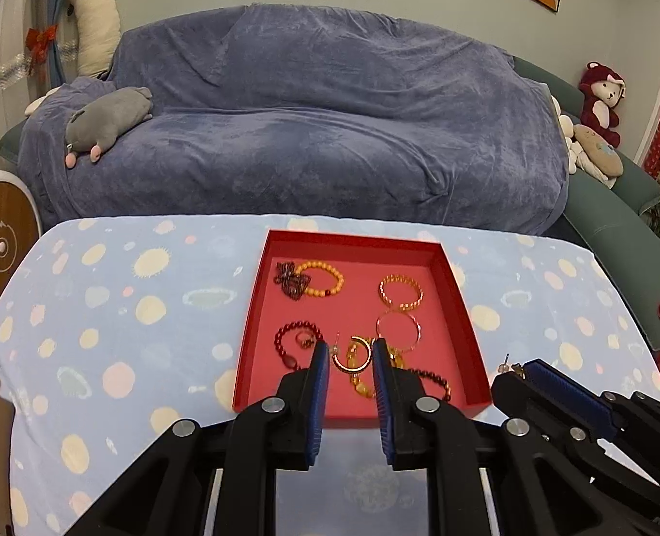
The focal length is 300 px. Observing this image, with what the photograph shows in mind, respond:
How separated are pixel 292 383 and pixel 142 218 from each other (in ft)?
1.692

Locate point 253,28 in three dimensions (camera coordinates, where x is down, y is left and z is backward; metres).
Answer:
(-1.044, 0.354, -0.960)

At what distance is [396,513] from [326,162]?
838 millimetres

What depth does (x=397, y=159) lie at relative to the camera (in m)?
0.865

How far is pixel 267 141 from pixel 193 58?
0.739 m

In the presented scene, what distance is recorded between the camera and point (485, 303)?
389 mm

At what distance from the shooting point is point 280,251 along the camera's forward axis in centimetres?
40.9

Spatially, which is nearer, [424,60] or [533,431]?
[533,431]

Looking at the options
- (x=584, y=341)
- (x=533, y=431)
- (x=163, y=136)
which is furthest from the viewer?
(x=163, y=136)

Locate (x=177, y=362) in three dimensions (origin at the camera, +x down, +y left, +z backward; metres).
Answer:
(0.103, 0.171, -0.290)

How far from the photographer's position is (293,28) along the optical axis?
971 mm

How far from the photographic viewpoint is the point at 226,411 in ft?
0.851

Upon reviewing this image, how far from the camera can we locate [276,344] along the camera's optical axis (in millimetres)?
316

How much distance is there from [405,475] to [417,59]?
56.38 inches

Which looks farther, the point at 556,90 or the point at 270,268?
the point at 556,90

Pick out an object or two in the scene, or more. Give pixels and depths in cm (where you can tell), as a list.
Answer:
- thin bangle [397,332]
- gold hoop earring [349,370]
- yellow bead bracelet [322,279]
- gold chain bracelet [401,291]
- blue cover [325,116]: 98.8 cm
- red tray [354,238]: 39.6 cm

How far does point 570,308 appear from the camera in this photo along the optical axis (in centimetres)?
39.0

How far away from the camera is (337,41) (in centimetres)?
100.5
